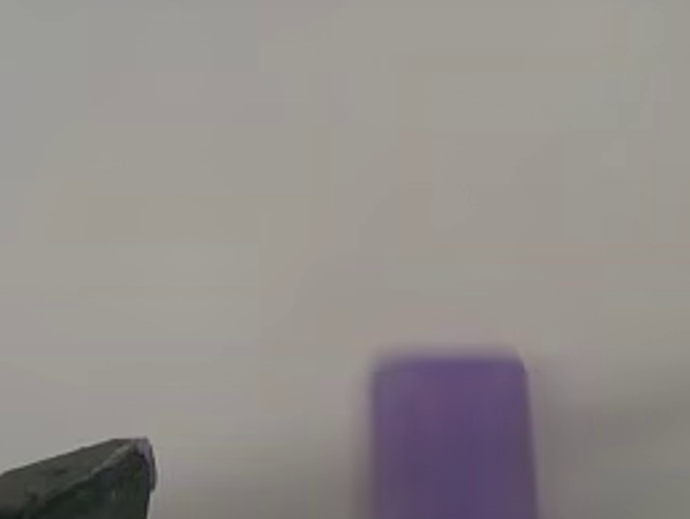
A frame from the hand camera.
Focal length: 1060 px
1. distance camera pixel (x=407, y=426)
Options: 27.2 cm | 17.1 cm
17.1 cm
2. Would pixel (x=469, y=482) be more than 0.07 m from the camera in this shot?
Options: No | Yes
Yes
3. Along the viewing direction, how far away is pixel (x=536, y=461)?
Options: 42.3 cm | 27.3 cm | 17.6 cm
17.6 cm
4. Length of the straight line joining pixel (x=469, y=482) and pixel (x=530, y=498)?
1.0 cm
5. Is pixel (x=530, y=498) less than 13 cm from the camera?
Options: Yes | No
No
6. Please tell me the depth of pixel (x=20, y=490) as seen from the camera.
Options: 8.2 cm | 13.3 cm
8.2 cm
